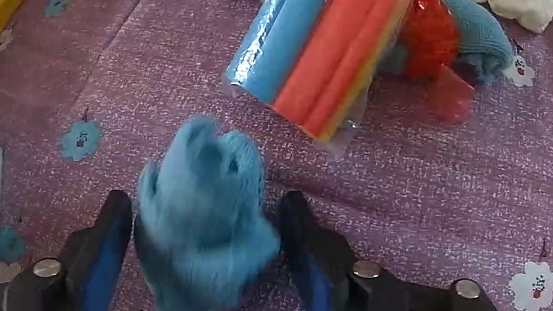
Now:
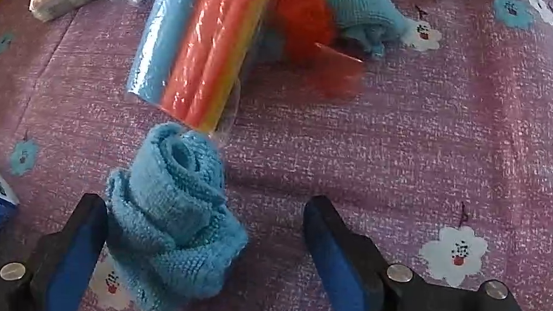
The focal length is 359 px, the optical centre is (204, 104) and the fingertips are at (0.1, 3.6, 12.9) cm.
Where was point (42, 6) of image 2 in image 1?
out of view
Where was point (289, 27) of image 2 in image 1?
[418, 42]
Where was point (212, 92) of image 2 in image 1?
[340, 100]
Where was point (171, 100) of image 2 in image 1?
[290, 101]
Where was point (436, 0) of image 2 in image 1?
[530, 37]
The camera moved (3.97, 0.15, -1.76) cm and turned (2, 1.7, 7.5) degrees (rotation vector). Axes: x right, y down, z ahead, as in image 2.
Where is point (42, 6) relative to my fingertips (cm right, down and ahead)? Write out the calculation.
Same point in image 1: out of view, so can't triangulate
Estimated depth ≈ 21.9 cm
Right of the camera ≈ -10.9 cm
Down from the camera ≈ -6.6 cm
Offset = (right, down, depth) - fingertips = (-10.9, -6.6, 21.9) - (0.1, 3.6, 12.9) = (-11.0, -10.2, 9.0) cm
Between the fingers? no
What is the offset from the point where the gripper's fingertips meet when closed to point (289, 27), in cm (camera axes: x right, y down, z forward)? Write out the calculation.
Same point in image 1: (418, 42)
Lens distortion: too large to triangulate
Estimated depth ≈ 13.8 cm
Right of the camera ≈ 3.4 cm
Down from the camera ≈ -3.1 cm
Offset = (right, down, depth) - fingertips = (3.4, -3.1, 13.8) - (0.1, 3.6, 12.9) = (3.3, -6.7, 0.9) cm
Between the fingers? no
